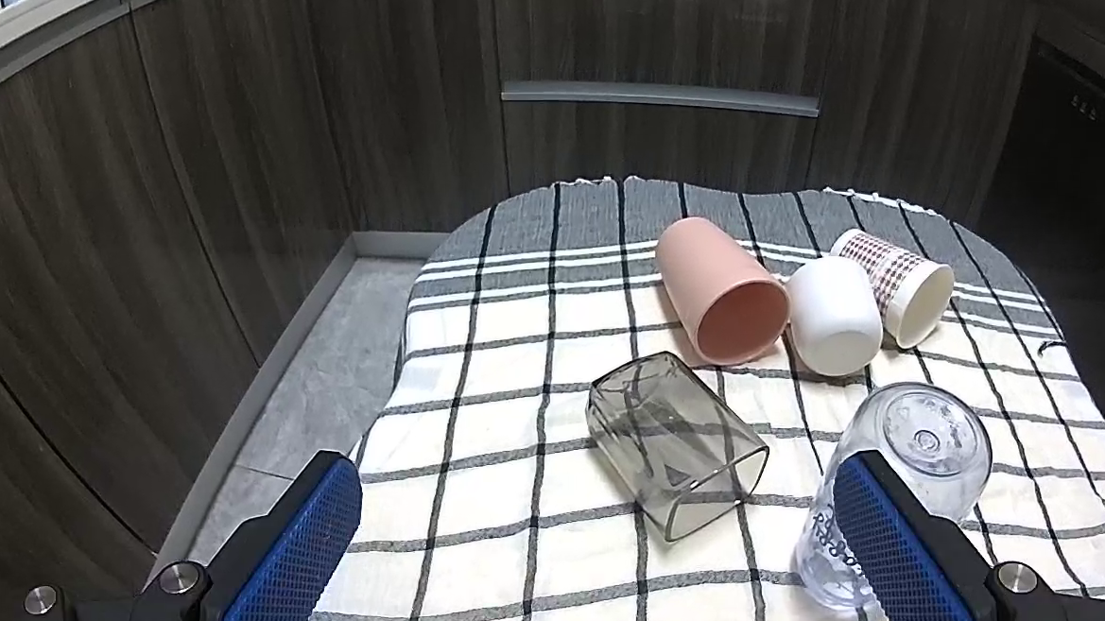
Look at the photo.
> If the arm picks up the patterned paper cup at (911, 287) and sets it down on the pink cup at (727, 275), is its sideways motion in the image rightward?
no
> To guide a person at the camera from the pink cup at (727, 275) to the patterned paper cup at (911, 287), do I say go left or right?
right
